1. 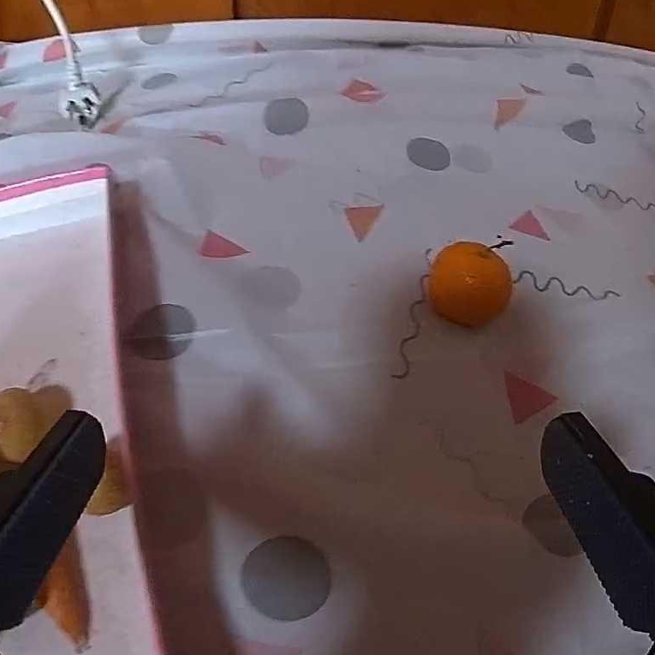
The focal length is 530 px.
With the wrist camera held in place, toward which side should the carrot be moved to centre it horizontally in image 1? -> Right.
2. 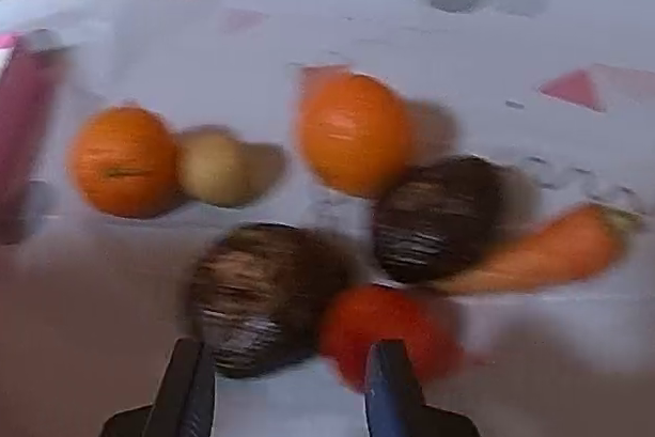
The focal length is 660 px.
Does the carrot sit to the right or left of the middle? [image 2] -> Right.
